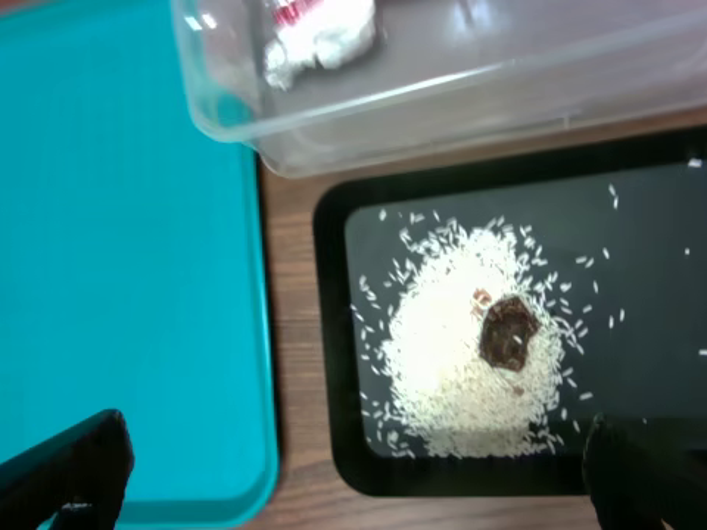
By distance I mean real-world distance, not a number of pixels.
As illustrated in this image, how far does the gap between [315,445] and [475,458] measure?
105 mm

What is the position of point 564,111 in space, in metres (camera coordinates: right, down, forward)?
(0.130, -0.095, 0.292)

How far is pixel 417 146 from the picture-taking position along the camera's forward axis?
12.25 inches

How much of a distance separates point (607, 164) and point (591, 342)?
10.8 cm

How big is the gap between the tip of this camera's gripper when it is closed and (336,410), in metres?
0.212

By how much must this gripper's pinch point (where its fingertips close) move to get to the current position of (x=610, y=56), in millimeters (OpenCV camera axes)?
(114, -127, 114)

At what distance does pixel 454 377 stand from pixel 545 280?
0.270 ft

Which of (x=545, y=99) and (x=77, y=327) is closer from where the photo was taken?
(x=545, y=99)

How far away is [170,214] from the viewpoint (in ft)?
1.186

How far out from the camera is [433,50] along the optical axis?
32.0 cm

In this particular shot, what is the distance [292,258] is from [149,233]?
118 mm

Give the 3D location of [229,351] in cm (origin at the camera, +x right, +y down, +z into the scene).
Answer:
(-8.9, 6.2, 34.2)

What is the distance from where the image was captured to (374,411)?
0.314 m

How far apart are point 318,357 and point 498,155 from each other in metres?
0.178

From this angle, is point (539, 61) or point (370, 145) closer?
point (539, 61)

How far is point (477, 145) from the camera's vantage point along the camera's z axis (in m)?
0.307

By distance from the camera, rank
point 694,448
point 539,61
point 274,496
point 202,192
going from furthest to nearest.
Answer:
point 202,192, point 274,496, point 694,448, point 539,61

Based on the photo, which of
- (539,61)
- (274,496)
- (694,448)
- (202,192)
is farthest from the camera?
(202,192)

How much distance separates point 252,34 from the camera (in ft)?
1.058

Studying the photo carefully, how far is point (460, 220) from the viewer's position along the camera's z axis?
0.308 m

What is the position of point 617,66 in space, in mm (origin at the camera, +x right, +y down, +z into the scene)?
(158, -119, 283)

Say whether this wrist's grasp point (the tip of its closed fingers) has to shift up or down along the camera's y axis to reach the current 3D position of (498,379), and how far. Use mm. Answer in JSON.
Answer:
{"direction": "down", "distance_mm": 35}

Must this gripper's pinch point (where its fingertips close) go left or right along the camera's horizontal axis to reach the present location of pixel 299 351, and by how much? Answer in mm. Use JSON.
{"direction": "left", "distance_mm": 37}

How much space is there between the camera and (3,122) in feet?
1.335

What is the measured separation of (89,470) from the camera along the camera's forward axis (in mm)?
82

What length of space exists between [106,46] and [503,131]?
1.057 feet

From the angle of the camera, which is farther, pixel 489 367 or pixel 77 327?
pixel 77 327
